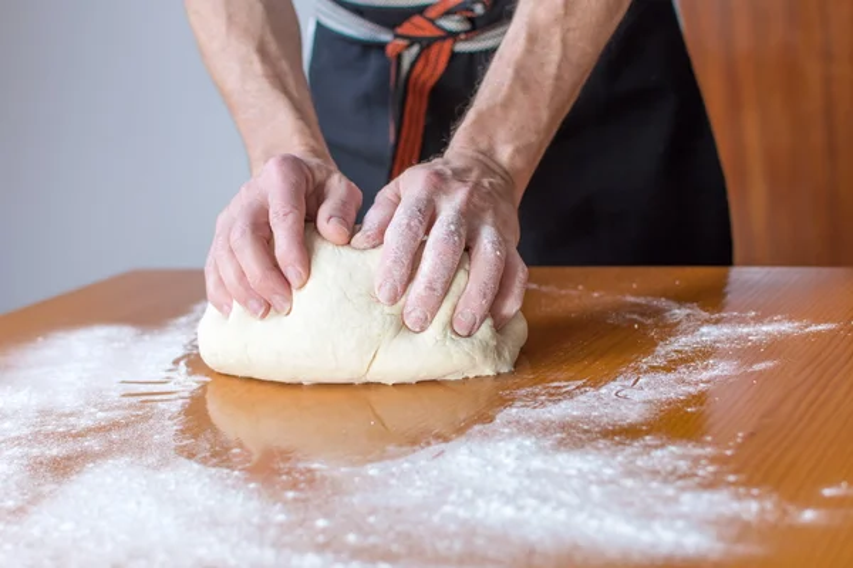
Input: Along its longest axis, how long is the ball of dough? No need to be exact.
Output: about 0.3 m
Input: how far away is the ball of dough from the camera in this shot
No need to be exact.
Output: about 1.3 m
